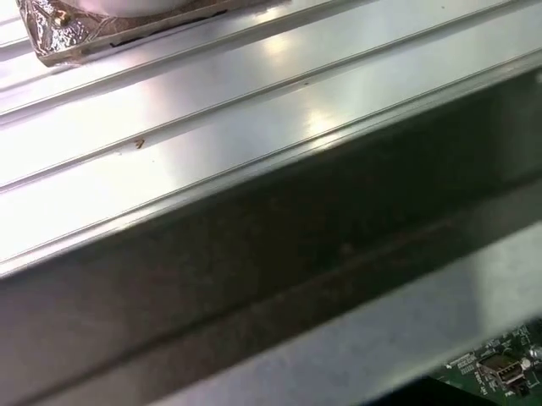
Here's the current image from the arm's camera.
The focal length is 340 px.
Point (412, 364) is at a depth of 17.1 centimeters.
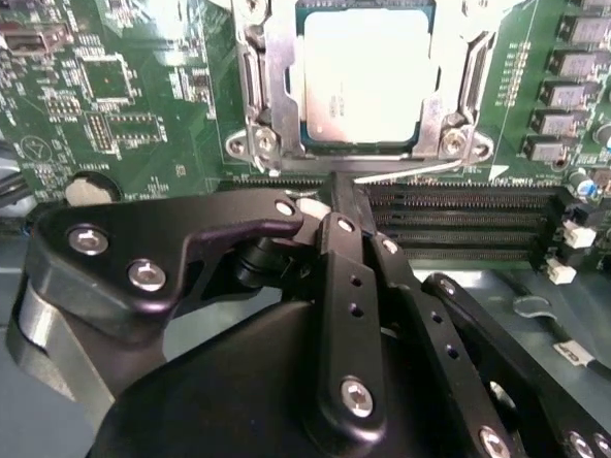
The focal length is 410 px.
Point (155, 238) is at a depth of 7.9 centimeters.
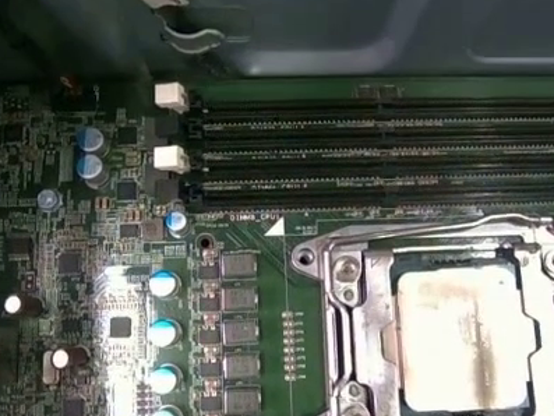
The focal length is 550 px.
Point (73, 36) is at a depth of 17.0 centimeters.
